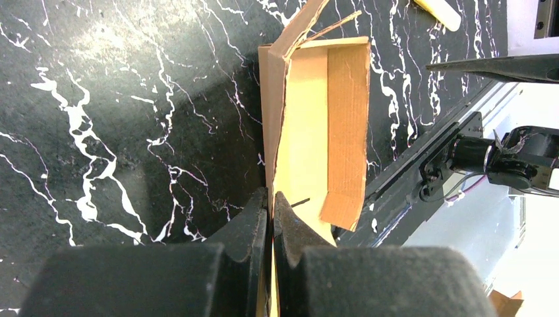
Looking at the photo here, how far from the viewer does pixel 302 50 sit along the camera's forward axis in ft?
0.943

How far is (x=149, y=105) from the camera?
0.235m

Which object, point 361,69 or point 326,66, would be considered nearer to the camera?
point 361,69

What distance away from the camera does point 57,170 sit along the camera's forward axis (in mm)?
208

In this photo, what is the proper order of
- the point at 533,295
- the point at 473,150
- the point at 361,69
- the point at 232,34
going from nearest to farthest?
the point at 232,34, the point at 361,69, the point at 473,150, the point at 533,295

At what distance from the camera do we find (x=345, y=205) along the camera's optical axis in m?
0.345

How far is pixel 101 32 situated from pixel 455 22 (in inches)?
19.38

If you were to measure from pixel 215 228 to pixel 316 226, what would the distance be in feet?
0.448

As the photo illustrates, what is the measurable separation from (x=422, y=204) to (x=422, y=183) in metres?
0.039

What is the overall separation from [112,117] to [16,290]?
0.473ft

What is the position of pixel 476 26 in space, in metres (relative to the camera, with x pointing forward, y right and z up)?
(0.496, 0.357, 0.238)

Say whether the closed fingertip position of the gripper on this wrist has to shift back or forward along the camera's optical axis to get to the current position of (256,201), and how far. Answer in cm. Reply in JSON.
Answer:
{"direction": "back", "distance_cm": 2.9}

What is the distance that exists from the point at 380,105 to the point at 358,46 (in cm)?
13.5

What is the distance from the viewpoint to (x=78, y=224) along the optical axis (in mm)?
222

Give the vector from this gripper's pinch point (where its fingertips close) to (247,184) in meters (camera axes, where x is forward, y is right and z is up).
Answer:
(0.151, -0.026, -0.007)

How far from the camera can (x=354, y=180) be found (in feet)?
1.087

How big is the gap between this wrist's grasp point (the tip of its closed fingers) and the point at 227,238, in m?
0.067

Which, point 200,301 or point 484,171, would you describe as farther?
point 484,171

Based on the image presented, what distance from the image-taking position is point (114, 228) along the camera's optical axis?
23.7cm

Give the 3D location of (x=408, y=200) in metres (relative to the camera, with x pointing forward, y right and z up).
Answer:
(0.477, 0.226, -0.066)

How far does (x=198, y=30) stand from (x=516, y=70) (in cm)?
24.8

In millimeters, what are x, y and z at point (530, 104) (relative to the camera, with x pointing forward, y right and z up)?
(647, 589, 131)

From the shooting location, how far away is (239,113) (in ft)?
0.919

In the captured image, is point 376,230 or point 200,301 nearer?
point 200,301

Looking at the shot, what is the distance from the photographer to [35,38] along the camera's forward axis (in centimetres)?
18.9

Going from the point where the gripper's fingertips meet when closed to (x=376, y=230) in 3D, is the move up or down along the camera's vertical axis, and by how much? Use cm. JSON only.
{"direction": "down", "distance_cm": 9.1}

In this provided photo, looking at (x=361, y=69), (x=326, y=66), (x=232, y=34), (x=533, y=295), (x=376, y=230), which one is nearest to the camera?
(x=232, y=34)
